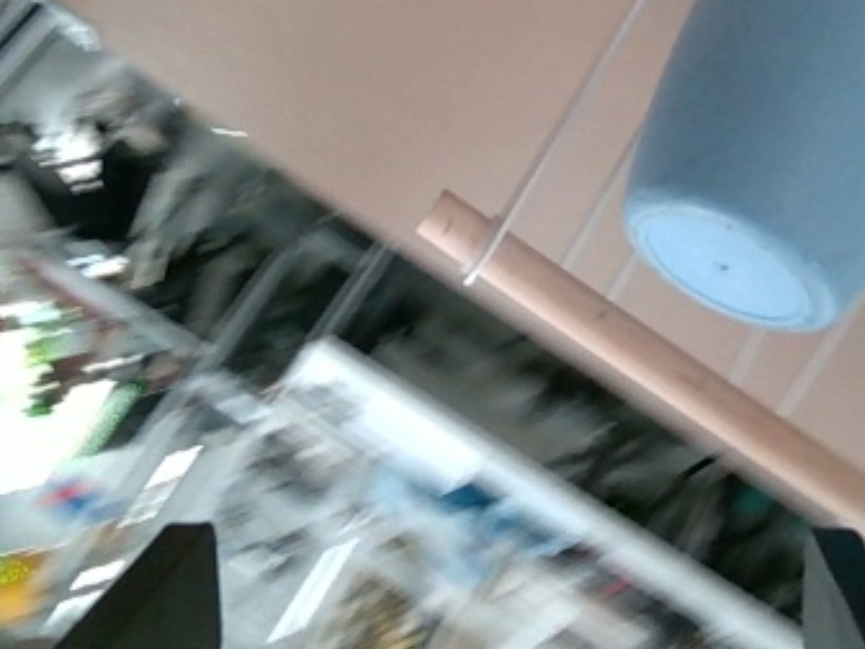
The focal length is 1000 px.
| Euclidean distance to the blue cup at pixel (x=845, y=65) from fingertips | 119mm |
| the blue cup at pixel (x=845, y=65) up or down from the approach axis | up |
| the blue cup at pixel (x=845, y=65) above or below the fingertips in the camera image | above |
